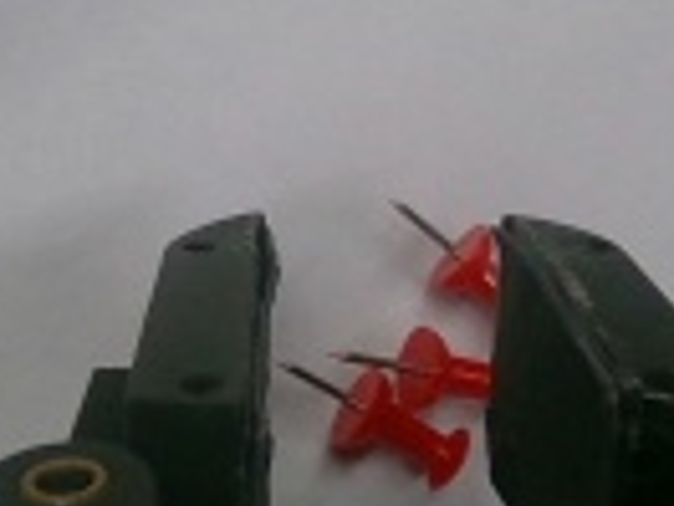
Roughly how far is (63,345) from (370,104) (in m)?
0.047

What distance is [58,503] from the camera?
6.5cm

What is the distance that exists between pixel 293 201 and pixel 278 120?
10 mm

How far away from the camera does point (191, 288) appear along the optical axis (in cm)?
8.9

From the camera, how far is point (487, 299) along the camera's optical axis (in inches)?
5.16

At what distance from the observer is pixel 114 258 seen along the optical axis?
0.119 m

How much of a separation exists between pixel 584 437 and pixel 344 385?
0.152ft

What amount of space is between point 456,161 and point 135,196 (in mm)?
39

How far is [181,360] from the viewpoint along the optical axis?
0.254 ft

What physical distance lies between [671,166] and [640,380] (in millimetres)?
77

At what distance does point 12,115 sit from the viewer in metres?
0.120

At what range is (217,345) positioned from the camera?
8.0 cm

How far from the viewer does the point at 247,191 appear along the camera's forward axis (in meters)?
0.126

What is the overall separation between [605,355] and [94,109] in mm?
68

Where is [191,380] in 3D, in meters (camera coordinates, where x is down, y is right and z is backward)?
(0.009, -0.010, -0.076)

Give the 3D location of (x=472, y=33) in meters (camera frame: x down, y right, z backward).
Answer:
(-0.027, 0.017, -0.142)

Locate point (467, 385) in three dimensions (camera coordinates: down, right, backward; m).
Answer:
(0.015, 0.014, -0.125)

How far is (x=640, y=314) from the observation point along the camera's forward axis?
8.4cm
